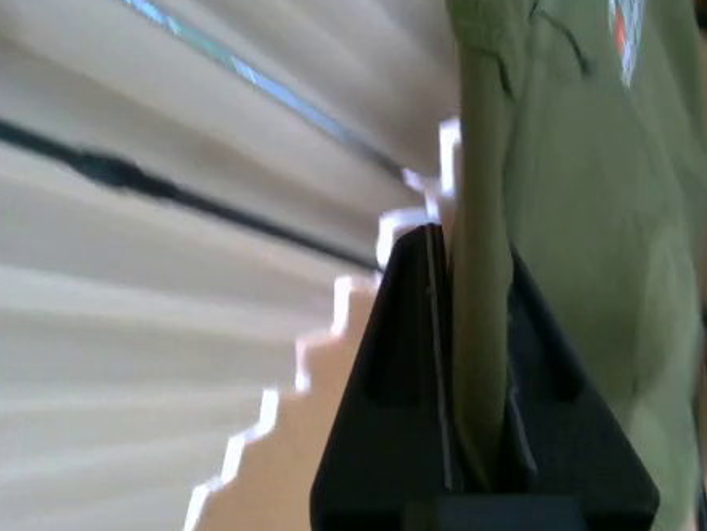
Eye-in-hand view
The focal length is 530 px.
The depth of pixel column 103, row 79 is 75.1 centimeters.
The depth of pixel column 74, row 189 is 81.8 centimeters.
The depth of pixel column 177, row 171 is 86.6 centimeters.
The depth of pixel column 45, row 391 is 93.8 centimeters.
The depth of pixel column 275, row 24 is 79.0 centimeters.
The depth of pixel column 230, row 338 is 124.6 centimeters.
